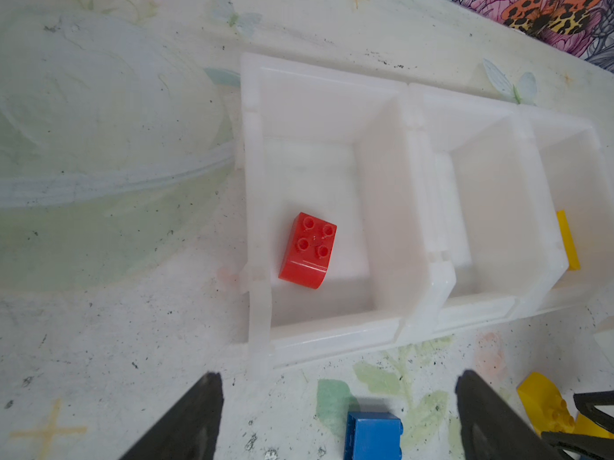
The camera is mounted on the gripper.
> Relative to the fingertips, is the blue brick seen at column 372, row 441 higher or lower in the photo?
lower
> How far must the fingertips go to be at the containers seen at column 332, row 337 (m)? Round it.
0.10
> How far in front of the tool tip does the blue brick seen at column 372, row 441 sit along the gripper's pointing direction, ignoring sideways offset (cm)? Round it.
6
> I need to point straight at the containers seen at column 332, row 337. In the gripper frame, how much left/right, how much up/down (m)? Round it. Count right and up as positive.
(-0.01, -0.06)
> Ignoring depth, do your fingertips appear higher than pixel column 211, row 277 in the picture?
no
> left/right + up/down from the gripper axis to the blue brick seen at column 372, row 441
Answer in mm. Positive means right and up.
(21, -138)
